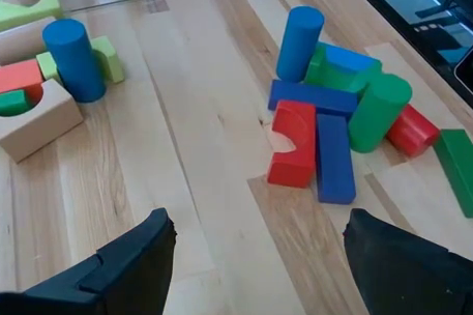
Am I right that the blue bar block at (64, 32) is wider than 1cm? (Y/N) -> Y
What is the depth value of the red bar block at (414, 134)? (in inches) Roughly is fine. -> roughly 10in
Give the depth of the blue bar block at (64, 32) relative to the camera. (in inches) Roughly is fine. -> roughly 10in
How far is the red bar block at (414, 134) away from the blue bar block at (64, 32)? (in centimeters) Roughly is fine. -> roughly 28cm
